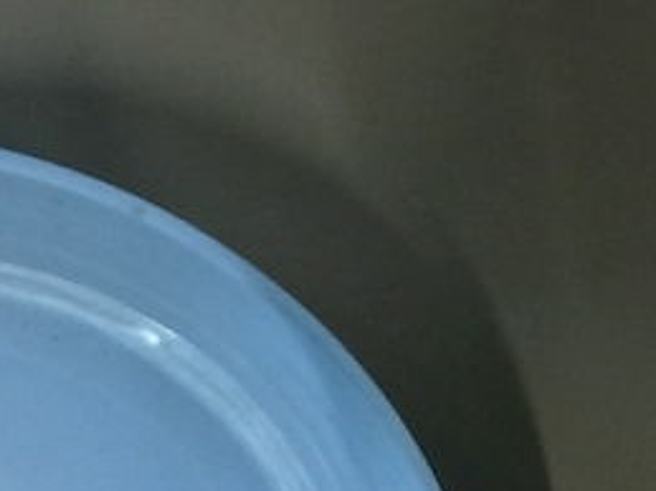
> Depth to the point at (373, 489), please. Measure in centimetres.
20.0 cm
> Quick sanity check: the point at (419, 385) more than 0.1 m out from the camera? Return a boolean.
true
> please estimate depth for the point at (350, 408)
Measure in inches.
7.6 in
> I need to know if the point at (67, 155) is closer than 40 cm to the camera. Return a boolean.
true
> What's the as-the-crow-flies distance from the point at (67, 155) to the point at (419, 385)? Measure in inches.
2.9 in
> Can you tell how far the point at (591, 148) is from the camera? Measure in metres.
0.198 m
